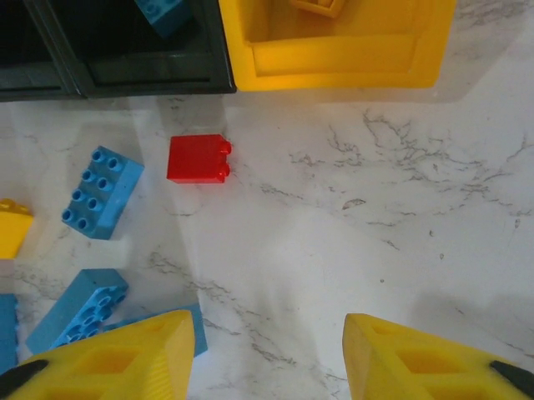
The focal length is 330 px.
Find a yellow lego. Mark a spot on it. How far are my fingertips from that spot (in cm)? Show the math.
Where the fingertips would meet: pixel (268, 329), depth ≈ 9.3 cm
Yellow lego: pixel (15, 217), depth ≈ 25.7 cm
Ahead = object depth - fingertip depth = 25.7 - 9.3 = 16.4 cm
Right of the fingertips ≈ -20.0 cm
Down from the fingertips ≈ -2.5 cm
Total distance = √(ahead² + right² + down²) = √(16.4² + (-20.0)² + (-2.5)²) = 26.0 cm
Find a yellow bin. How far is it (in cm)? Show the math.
Position in the image: (380, 43)
Opposite edges: (228, 45), (445, 45)
Apparent size = 445 - 228 = 217 px
Real size ≈ 12.0 cm
Distance = focal length · real size / apparent size = 330 · 12.0 / 217 = 18.2 cm
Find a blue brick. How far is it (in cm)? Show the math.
Position in the image: (110, 178)
Opposite edges: (82, 233), (120, 155)
Apparent size = √((120 - 82)² + (233 - 155)²) = 87 px
Real size ≈ 6.1 cm
Distance = focal length · real size / apparent size = 330 · 6.1 / 87 = 23.1 cm
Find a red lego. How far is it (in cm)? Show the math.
Position in the image: (197, 157)
Opposite edges: (168, 158), (226, 158)
Apparent size = 226 - 168 = 58 px
Real size ≈ 4.1 cm
Distance = focal length · real size / apparent size = 330 · 4.1 / 58 = 23.3 cm
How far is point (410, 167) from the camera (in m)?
0.206
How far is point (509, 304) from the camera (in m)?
0.180
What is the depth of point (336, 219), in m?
0.211
